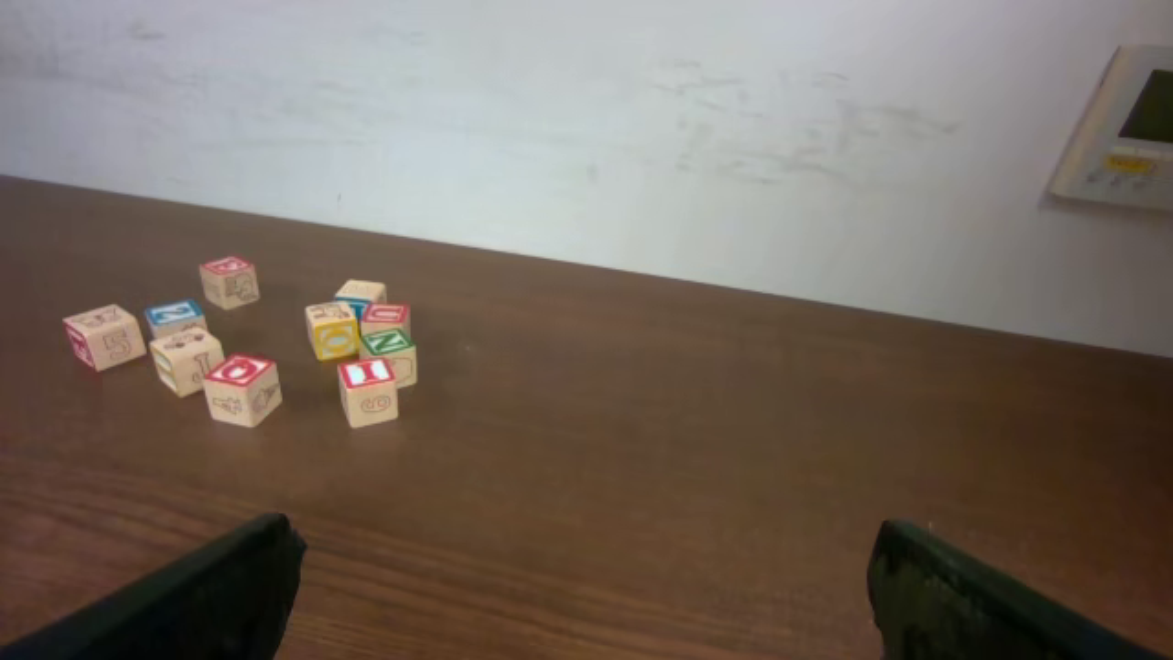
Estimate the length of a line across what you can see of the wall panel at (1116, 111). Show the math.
Real size ~ 13.3 cm
Opposite edges: (1109, 205), (1121, 46)
Size in the image = sqrt((1121 - 1109)**2 + (205 - 46)**2) = 159 px
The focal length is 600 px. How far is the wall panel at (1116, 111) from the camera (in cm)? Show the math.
Distance = focal length * real size / size in the image = 600 * 13.3 / 159 = 50.2 cm
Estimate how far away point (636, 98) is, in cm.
54.8
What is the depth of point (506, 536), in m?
0.31
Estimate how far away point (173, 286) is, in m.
0.50
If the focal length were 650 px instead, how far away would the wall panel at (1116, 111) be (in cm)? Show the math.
Distance = focal length * real size / size in the image = 650 * 13.3 / 159 = 54.4 cm
